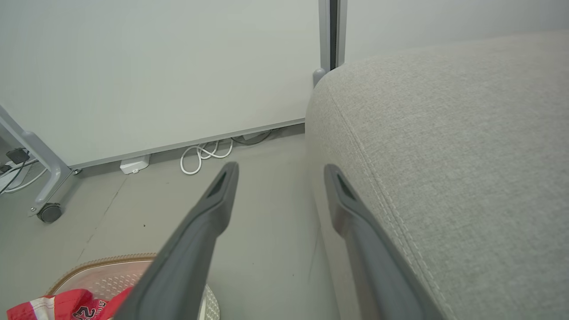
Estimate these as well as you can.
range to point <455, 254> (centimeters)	12.9
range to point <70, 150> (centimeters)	71.6
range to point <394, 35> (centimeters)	60.4
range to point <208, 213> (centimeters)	7.4
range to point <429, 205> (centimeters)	15.4
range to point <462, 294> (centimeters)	11.6
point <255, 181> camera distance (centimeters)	67.4
